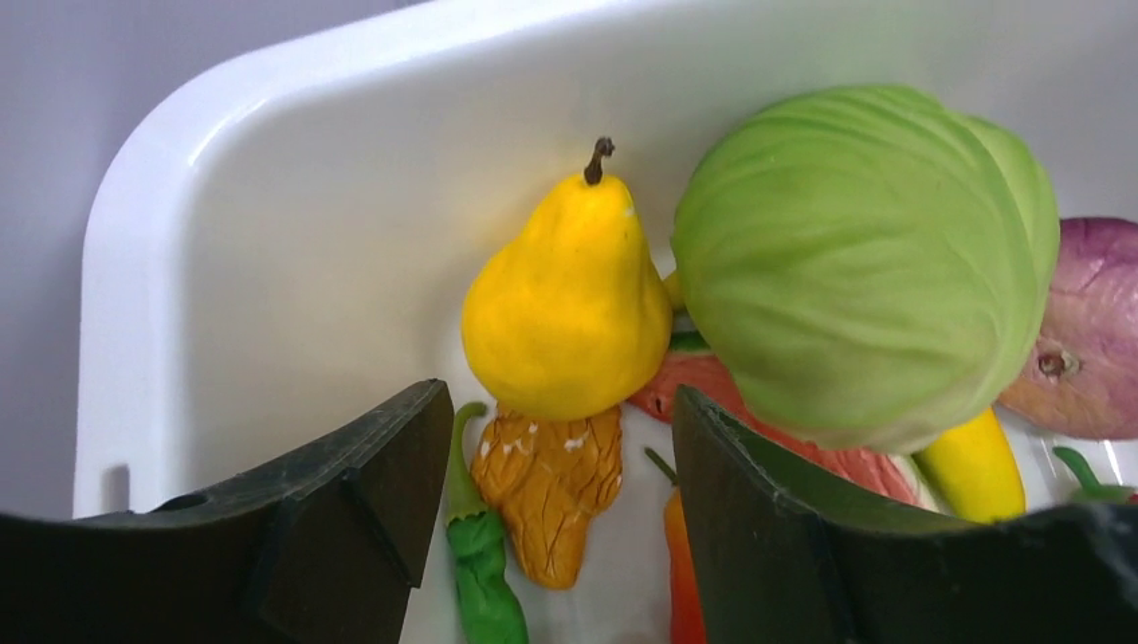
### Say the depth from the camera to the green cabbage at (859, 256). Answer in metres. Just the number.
0.123

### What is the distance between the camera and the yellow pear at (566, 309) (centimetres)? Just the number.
17.9

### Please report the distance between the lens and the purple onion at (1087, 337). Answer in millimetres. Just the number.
174

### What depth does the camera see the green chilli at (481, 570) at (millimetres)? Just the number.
207

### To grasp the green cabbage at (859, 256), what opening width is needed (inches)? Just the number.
3.5

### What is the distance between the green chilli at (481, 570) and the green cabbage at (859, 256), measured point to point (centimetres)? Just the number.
16.2

